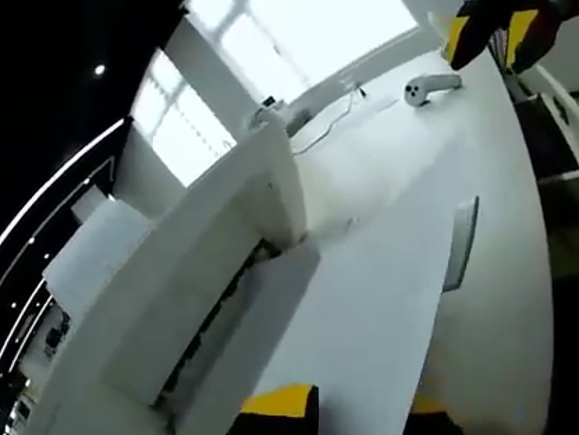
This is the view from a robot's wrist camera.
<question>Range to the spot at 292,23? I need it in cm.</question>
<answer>I'd say 217.8 centimeters.</answer>
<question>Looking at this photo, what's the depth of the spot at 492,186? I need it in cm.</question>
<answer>Maybe 20.8 centimeters.</answer>
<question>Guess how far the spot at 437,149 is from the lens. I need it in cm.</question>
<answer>33.1 centimeters from the camera.</answer>
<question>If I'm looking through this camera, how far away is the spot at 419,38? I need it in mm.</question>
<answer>Its depth is about 1757 millimeters.</answer>
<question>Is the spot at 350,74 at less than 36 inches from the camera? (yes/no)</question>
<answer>No.</answer>
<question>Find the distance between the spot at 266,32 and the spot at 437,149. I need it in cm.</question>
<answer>They're about 263.3 centimeters apart.</answer>
